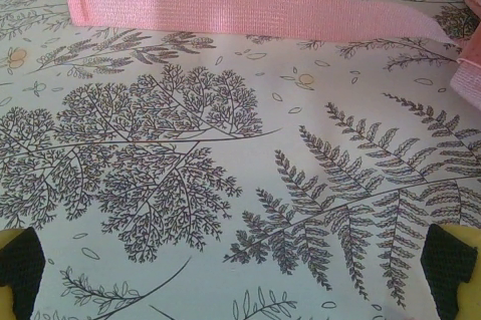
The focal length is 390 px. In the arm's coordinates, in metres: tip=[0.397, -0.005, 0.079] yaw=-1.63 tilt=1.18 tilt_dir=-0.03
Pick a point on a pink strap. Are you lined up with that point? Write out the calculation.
Pink strap: at (251, 12)
Where the gripper would land if lowered straight down: (247, 311)
Offset right in the image ~ 0.010 m
Offset up in the image ~ 0.151 m
Image right, in the arm's axes = (cos(yaw), sin(yaw)) = (cos(-1.63), sin(-1.63)) = (-0.059, -0.998)
Image up, in the arm's axes = (-sin(yaw), cos(yaw)) = (0.998, -0.059)
Move = offset right * image right + offset up * image up = 0.010 * (-0.059, -0.998) + 0.151 * (0.998, -0.059) = (0.150, -0.019) m
Goal = tip + move = (0.397, -0.005) + (0.150, -0.019) = (0.547, -0.024) m
Length of the move = sqrt(0.150**2 + (-0.019)**2) = 0.151 m
Lined up (within 0.02 m)? 0.151 >= 0.02, so no
